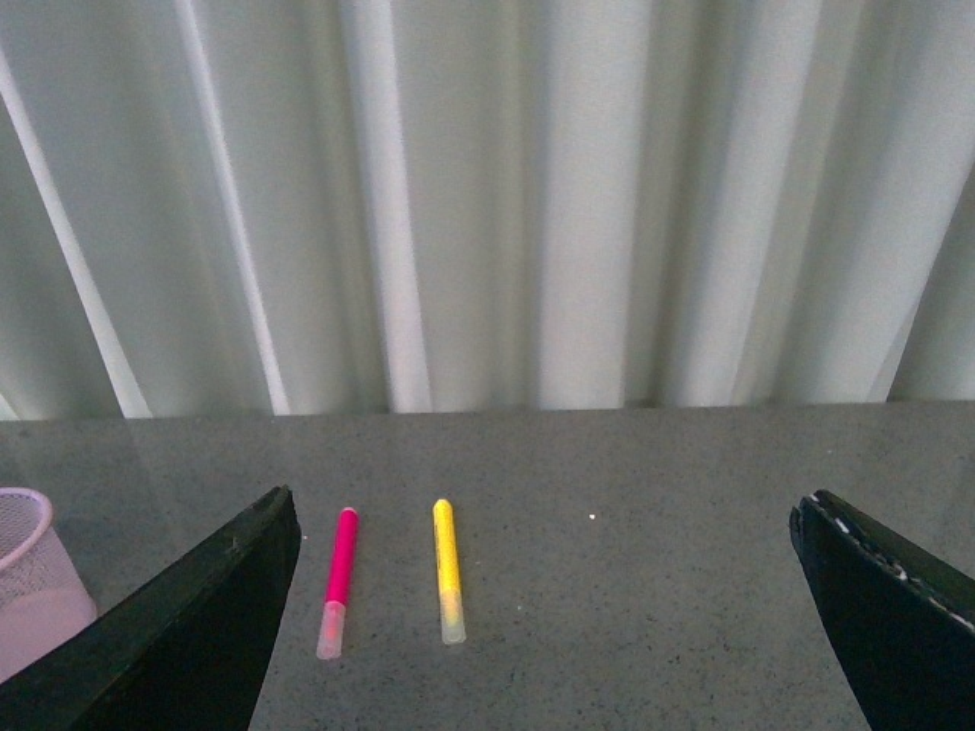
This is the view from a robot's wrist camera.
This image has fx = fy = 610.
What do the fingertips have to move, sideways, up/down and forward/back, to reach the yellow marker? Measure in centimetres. 3.8 left; 28.6 down; 24.2 forward
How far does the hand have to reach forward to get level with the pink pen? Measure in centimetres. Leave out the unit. 22.2
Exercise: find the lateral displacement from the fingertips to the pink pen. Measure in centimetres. 11.8 left
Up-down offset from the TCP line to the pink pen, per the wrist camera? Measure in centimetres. 28.8 down
